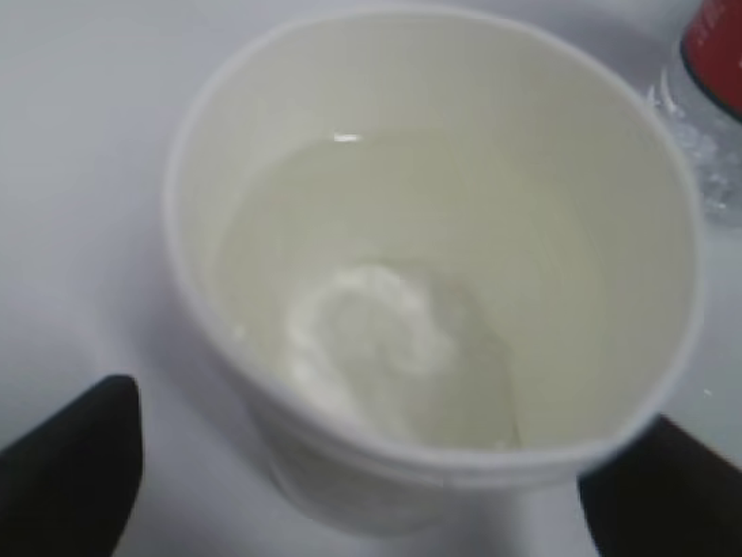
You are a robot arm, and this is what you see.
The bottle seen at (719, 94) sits 132 millimetres from the gripper's fingertips.
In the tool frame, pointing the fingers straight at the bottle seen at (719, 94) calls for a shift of 94 millimetres right and 44 millimetres up.
